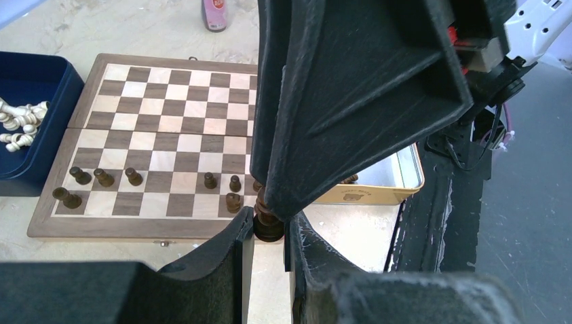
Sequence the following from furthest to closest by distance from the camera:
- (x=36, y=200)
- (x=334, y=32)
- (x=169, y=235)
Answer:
(x=36, y=200) → (x=169, y=235) → (x=334, y=32)

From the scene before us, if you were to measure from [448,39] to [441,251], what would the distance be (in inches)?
15.00

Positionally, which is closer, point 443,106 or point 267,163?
point 443,106

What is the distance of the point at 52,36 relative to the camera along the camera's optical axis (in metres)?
0.491

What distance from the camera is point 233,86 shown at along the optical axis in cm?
45.6

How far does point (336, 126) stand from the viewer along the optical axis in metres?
0.100

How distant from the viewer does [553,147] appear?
1.662ft

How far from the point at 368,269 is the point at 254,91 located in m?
0.305

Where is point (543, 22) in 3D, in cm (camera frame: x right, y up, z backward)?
(29.7, 16.1, -33.1)

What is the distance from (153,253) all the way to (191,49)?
13.81 inches

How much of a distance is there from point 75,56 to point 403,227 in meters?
0.578

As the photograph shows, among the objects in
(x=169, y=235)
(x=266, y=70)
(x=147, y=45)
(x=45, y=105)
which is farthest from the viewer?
(x=147, y=45)

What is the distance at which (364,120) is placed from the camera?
10.2cm

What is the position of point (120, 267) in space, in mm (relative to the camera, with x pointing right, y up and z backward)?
(-19, -12, -34)

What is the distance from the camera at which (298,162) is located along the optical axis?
103 mm

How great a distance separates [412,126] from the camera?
10.1cm

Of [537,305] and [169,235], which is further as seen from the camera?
[537,305]

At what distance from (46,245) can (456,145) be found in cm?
58.8

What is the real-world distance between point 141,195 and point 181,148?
3.08 inches

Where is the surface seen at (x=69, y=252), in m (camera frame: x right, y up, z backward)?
(-0.252, -0.105, -0.338)

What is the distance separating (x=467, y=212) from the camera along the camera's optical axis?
16.58 inches

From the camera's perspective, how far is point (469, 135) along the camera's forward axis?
488mm

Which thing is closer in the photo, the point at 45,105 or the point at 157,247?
the point at 157,247
